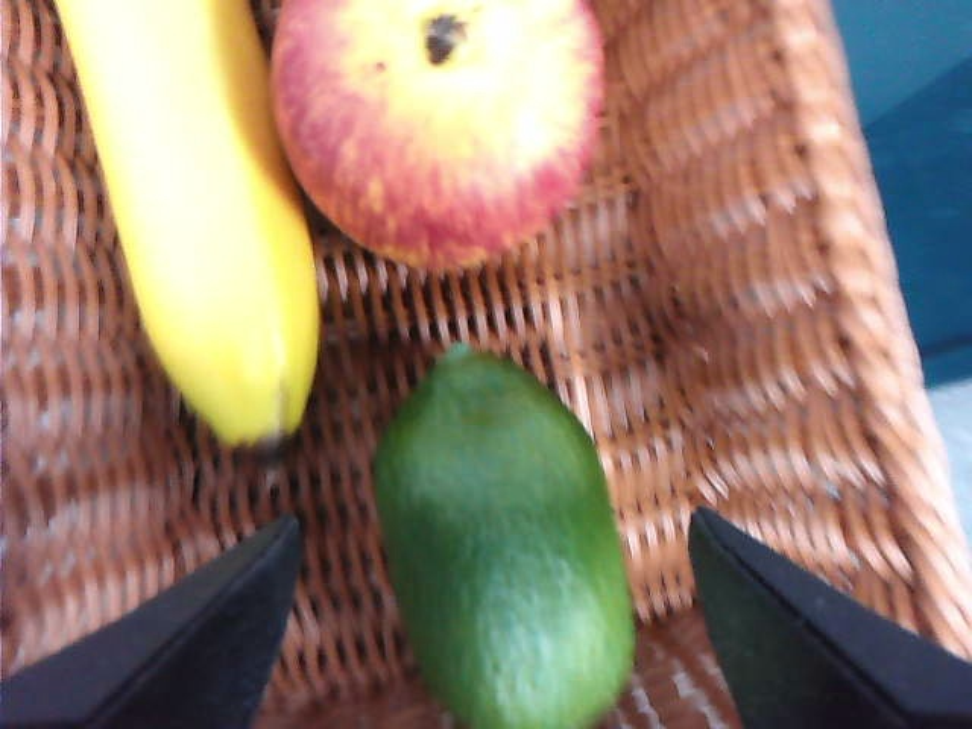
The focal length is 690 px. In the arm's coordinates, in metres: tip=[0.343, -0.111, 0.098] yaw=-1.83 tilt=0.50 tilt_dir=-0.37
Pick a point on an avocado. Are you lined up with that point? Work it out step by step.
Avocado: pixel (504, 549)
Spot straight below the gripper: (499, 525)
Gap right in the image ≈ 0.001 m
Gap up in the image ≈ -0.004 m
Image right, in the arm's axes = (cos(yaw), sin(yaw)) = (cos(-1.83), sin(-1.83)) = (-0.256, -0.967)
Image up, in the arm's axes = (-sin(yaw), cos(yaw)) = (0.967, -0.256)
Move = gap right × image right + gap up × image up = 0.001 × (-0.256, -0.967) + (-0.004) × (0.967, -0.256) = (-0.004, 0.000) m
Goal = tip + move = (0.343, -0.111) + (-0.004, 0.000) = (0.339, -0.111) m
Length of the move = √((-0.004)² + 0.000²) = 0.004 m
Lined up (within 0.02 m)? 0.004 < 0.02, so yes
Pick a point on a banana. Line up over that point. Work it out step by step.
Banana: pixel (199, 213)
Spot straight below the gripper: (499, 525)
Gap right in the image ≈ -0.063 m
Gap up in the image ≈ 0.065 m
Image right, in the arm's axes = (cos(yaw), sin(yaw)) = (cos(-1.83), sin(-1.83)) = (-0.256, -0.967)
Image up, in the arm's axes = (-sin(yaw), cos(yaw)) = (0.967, -0.256)
Move = gap right × image right + gap up × image up = -0.063 × (-0.256, -0.967) + 0.065 × (0.967, -0.256) = (0.079, 0.044) m
Goal = tip + move = (0.343, -0.111) + (0.079, 0.044) = (0.422, -0.067) m
Length of the move = √(0.079² + 0.044²) = 0.090 m
Already lined up (within 0.02 m)? 0.090 ≥ 0.02, so no
